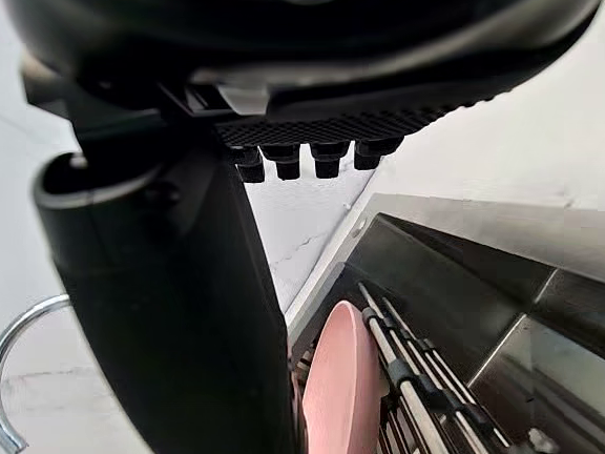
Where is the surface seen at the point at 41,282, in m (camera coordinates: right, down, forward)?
(-0.402, 0.085, 0.483)

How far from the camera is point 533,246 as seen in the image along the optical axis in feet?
0.398

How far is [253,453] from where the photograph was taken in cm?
7.0

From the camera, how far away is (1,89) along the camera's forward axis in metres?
0.414

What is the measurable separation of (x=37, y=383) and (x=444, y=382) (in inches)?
25.21

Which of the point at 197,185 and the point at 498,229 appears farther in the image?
the point at 498,229

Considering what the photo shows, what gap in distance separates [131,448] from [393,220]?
591 millimetres

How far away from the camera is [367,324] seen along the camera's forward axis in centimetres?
24.4

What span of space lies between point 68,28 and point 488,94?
67mm

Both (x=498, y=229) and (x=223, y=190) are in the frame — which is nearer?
(x=223, y=190)

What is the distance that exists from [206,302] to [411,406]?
0.166m

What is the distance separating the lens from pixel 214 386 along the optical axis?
60 millimetres

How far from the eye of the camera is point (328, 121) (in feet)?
0.225

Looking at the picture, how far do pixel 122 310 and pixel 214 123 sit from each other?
0.038m

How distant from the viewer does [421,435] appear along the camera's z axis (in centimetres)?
16.3

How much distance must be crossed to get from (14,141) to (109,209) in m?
0.548

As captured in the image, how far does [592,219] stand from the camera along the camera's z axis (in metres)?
0.109

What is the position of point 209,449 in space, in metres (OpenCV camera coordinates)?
(-0.019, 0.046, 0.064)

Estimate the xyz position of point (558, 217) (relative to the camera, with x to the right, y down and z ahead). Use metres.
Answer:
(0.096, -0.004, 0.120)

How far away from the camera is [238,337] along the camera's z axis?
0.061 metres

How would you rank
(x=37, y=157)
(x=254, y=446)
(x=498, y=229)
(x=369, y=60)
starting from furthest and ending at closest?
1. (x=37, y=157)
2. (x=498, y=229)
3. (x=254, y=446)
4. (x=369, y=60)

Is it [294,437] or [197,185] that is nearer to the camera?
[197,185]

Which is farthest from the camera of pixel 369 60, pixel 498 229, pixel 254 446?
pixel 498 229
